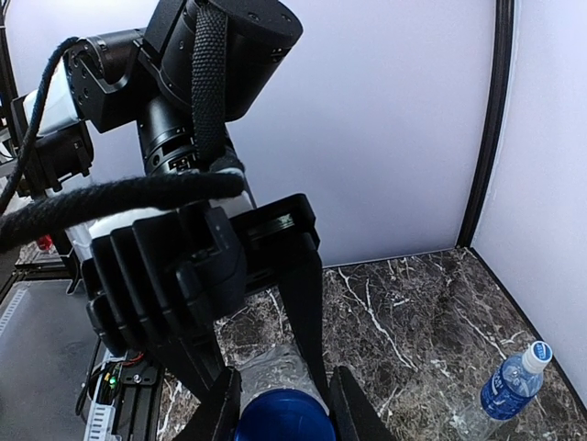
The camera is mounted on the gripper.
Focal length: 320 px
<question>depth from camera for the blue cap @ (284,413)
A rough figure will do. Tell me briefly.</question>
<answer>About 8 cm.</answer>
<question>State the distance between the gripper fingertips and the blue label @ (502,403). A rough figure will do. Answer in a sentence.</question>
<answer>It measures 35 cm.</answer>
<question>Is the bottle @ (516,381) leftwards compared to the claw?</question>
<answer>No.</answer>
<question>What is the depth gap between the gripper fingertips and the bottle @ (516,381), along the approach direction only? A rough figure will do. Answer in a sentence.</question>
<answer>I'd say 9 cm.</answer>
